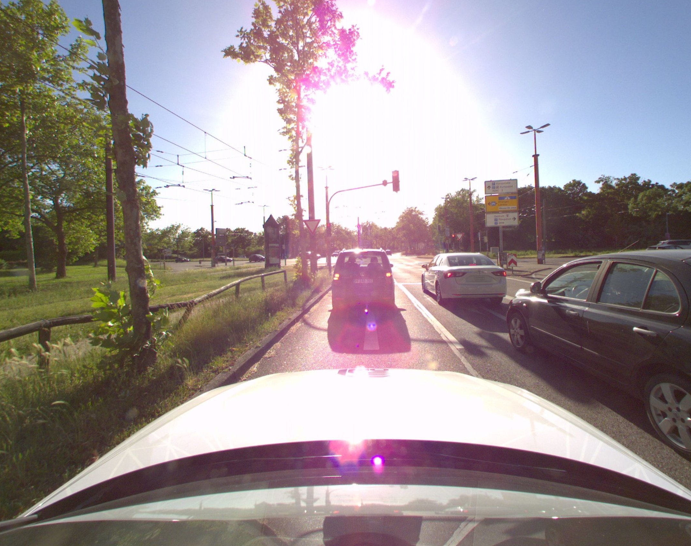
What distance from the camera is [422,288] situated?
1212 centimetres

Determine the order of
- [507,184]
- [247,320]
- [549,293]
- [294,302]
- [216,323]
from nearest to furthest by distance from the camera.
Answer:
1. [549,293]
2. [216,323]
3. [247,320]
4. [294,302]
5. [507,184]

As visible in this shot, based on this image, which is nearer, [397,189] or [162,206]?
[397,189]

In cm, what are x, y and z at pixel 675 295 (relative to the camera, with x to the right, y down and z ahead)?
(261, 18, 238)

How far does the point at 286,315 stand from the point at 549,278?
5073 mm

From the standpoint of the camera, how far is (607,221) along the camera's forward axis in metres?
58.4

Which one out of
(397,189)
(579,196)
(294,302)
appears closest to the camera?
(294,302)

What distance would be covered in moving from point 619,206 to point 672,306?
85004 mm

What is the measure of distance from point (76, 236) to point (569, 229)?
7684 centimetres

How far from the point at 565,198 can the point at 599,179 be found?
1167 cm

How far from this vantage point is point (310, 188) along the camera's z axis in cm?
1456

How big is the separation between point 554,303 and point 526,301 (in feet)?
2.08

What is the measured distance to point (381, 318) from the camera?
23.7 feet

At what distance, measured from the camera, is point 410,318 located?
7165 mm

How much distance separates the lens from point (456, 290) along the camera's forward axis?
8.12m

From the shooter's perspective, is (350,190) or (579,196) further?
(579,196)

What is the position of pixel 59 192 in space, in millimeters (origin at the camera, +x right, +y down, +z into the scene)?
(-21539, -6049, 24176)

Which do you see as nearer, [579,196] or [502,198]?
[502,198]

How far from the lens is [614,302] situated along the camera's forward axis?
3.12 meters

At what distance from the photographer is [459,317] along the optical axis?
23.5 feet

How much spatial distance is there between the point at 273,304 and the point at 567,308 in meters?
6.19

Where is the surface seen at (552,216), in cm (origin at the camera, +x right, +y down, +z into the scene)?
(3936, -1051, 5702)

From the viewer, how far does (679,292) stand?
2440 millimetres
